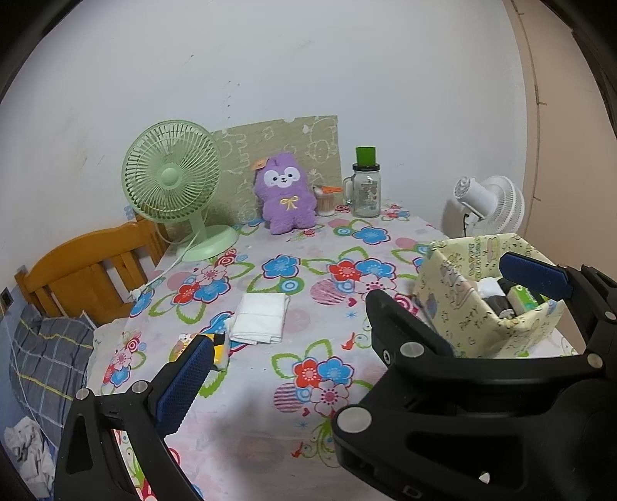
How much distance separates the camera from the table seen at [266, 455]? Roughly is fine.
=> 176 mm
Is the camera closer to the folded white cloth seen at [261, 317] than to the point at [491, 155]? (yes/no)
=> Yes
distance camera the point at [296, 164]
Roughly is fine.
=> 596 mm
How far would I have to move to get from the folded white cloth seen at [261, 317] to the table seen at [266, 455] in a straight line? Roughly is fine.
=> 181 mm
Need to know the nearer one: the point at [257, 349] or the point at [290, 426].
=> The point at [290, 426]
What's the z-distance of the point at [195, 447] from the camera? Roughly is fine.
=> 177 mm
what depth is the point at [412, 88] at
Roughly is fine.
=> 566 mm
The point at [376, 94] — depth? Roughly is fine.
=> 566 mm
